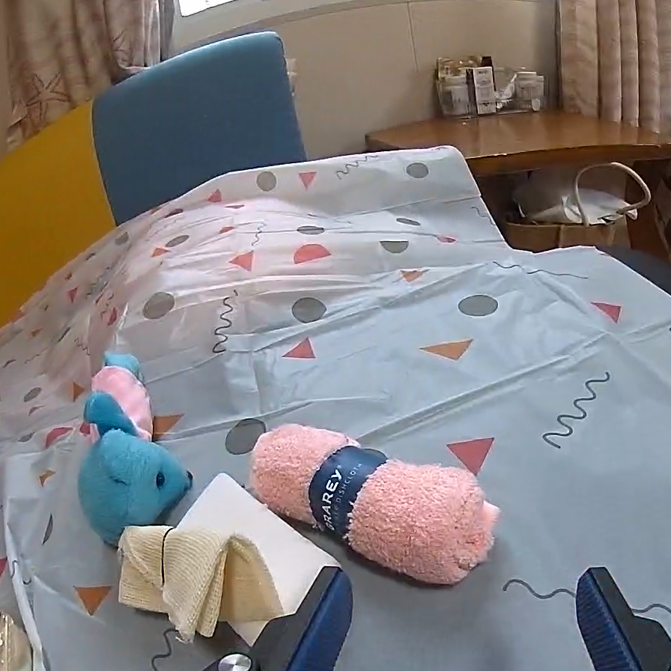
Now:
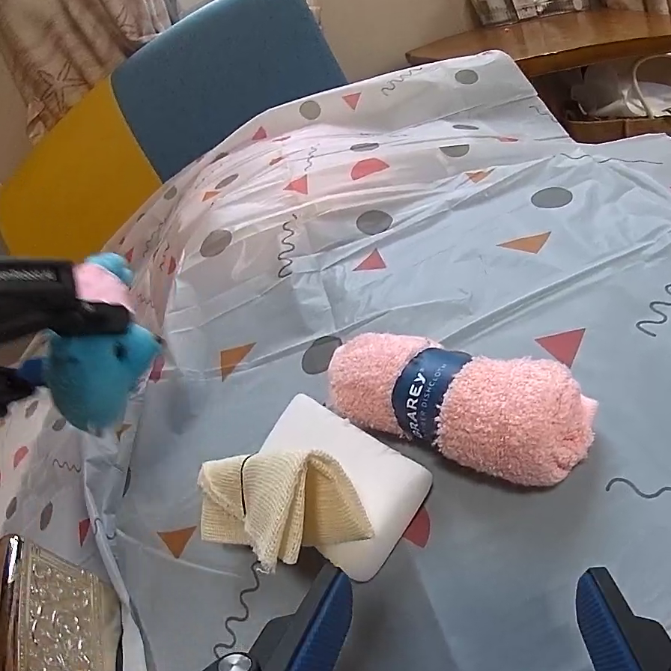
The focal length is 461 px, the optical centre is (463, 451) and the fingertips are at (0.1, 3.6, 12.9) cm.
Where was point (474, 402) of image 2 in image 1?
[384, 502]
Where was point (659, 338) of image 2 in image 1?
[563, 450]
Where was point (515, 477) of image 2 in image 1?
[418, 574]
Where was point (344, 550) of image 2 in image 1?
[255, 629]
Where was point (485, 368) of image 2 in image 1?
[397, 471]
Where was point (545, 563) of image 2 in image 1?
[443, 654]
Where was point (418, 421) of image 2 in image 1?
[331, 514]
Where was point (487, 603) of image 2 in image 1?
out of view
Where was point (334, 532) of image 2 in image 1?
[246, 611]
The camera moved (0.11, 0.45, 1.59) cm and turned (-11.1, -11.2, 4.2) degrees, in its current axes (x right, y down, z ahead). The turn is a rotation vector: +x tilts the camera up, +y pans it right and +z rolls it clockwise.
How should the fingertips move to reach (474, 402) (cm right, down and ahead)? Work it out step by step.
Same point in image 1: (384, 502)
Lens distortion: too large to triangulate
Depth by eye ≈ 18.4 cm
Right of the camera = (x − centre x) × depth ÷ focal length = (474 − 463) × 18.4 ÷ 461 = 0.4 cm
Down from the camera = (y − centre y) × depth ÷ focal length = (402 − 451) × 18.4 ÷ 461 = -2.0 cm
From the fingertips = (right, down, depth) − fingertips = (0.4, -2.0, 18.4) − (0.1, 3.6, 12.9) = (0.3, -5.6, 5.5) cm
Would the fingertips close on that exact spot? no
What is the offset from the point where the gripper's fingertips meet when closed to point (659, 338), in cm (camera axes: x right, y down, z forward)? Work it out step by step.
Same point in image 1: (563, 450)
Lens distortion: too large to triangulate
Depth by eye ≈ 21.6 cm
Right of the camera ≈ 10.1 cm
Down from the camera ≈ -5.8 cm
From the fingertips = (right, down, depth) − fingertips = (10.1, -5.8, 21.6) − (0.1, 3.6, 12.9) = (10.0, -9.4, 8.7) cm
Would the fingertips close on that exact spot? no
